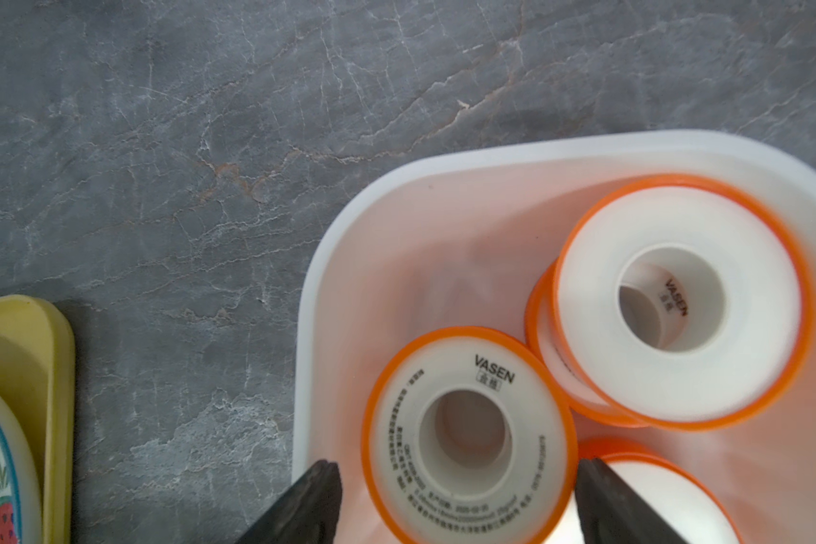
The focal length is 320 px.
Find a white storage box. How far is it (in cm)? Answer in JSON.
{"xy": [483, 252], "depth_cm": 15.2}
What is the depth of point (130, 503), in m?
0.18
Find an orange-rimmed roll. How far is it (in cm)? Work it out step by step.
Location: (448, 384)
Endpoints: (361, 449), (576, 449)
Size in the image = 576 - 361 = 215 px
True size ≈ 7.0 cm
Depth = focal length × true size / size in the image = 320 × 7.0 / 215 = 10.4 cm
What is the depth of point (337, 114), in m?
0.19
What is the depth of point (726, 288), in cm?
9.6
